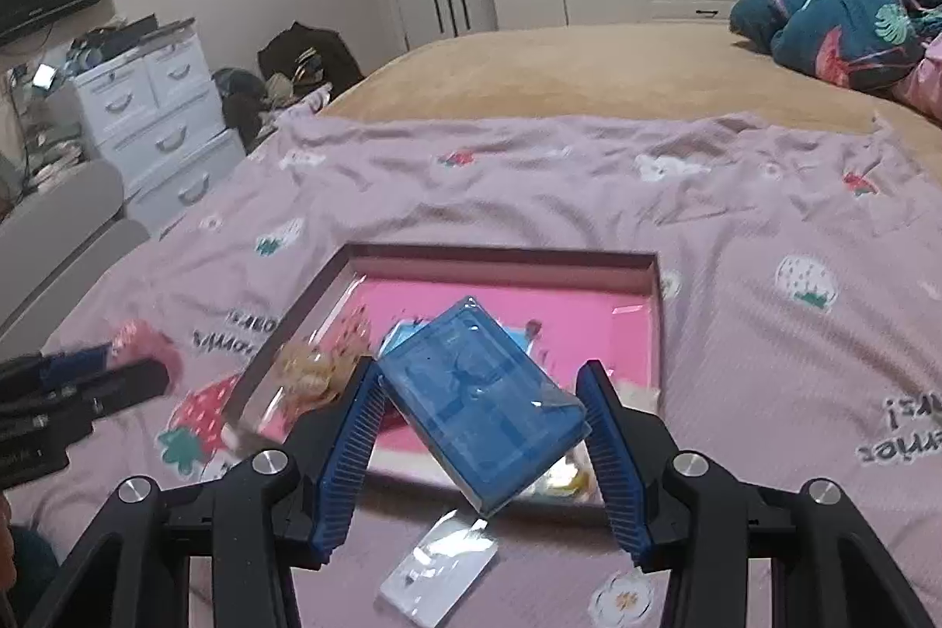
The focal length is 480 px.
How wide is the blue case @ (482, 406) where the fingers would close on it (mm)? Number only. 30
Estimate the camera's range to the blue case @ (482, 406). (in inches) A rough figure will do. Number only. 4
